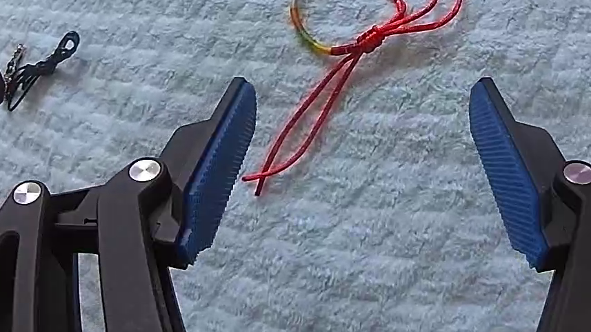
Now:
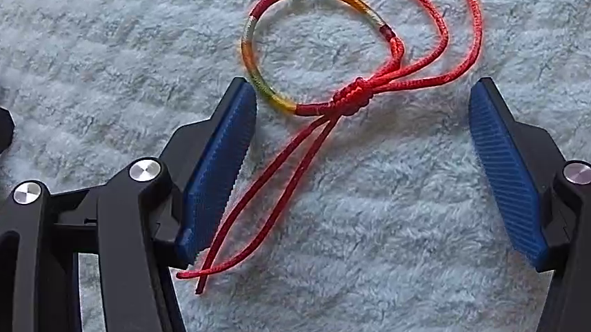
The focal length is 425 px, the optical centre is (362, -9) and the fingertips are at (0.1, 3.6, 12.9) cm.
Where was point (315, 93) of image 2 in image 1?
[344, 40]
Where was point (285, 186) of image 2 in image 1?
[323, 107]
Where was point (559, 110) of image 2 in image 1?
[522, 49]
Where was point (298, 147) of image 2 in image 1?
[332, 79]
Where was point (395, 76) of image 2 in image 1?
[400, 23]
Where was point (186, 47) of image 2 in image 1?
[248, 14]
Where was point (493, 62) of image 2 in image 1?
[472, 15]
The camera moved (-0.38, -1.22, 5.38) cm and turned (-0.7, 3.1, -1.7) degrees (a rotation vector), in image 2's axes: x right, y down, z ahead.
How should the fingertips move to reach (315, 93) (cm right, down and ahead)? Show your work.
Same point in image 1: (344, 40)
Lens distortion: small
Without the rotation = (344, 40) rotated by (0.7, -3.1, 1.7) degrees = (320, 34)
Disparity in y = 34 - 93 = -59 px
Pixels from centre = 34 - (-9) = 43 px
Depth = (focal length * move down - pixels from centre * move ahead) / disparity = (425 * (-1.22) - 43 * 5.38) / (-59) = (-518.5 - 231.34) / (-59) = -749.84 / (-59) = 12.7 cm
Right of the camera = (x - centre x) * depth / focal length = (315 - 362) * 12.7 / 425 = -1.4 cm
Down from the camera = (y - centre y) * depth / focal length = (93 - (-9)) * 12.7 / 425 = 3.0 cm
Offset = (right, down, depth) - fingertips = (-1.4, 3.0, 12.7) - (0.1, 3.6, 12.9) = (-1.5, -0.6, -0.2) cm
Between the fingers? yes
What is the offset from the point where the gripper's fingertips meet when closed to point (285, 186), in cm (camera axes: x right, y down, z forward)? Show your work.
Same point in image 1: (323, 107)
Lens distortion: too large to triangulate
Depth by eye ~ 11.2 cm
Right of the camera ~ -2.2 cm
Down from the camera ~ 5.6 cm
Offset = (right, down, depth) - fingertips = (-2.2, 5.6, 11.2) - (0.1, 3.6, 12.9) = (-2.3, 2.0, -1.7) cm
Between the fingers? maybe
